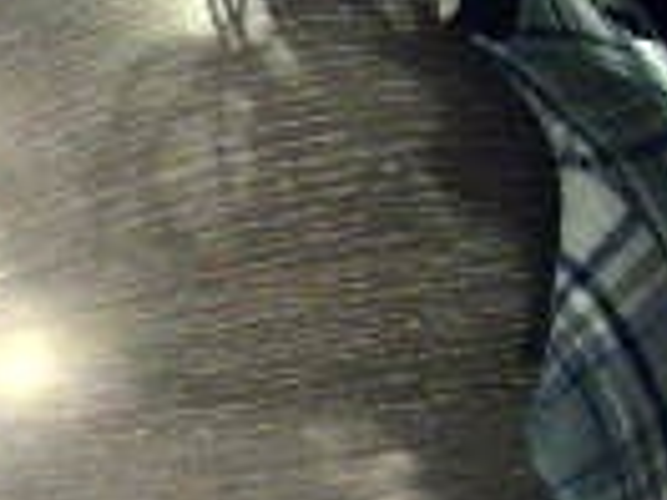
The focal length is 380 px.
How far back from the lens is pixel (133, 381)? -> 5.3 centimetres
Is pixel (123, 340) less than 8 centimetres out from the lens? True or false? -> true
what depth is pixel (351, 361) at -> 6.2 centimetres
depth from camera for pixel (48, 108) -> 5.2 centimetres
